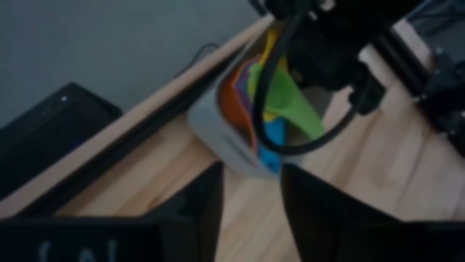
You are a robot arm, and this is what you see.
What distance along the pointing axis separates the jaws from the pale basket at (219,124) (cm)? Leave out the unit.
14.0
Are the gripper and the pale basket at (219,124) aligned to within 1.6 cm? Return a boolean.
false
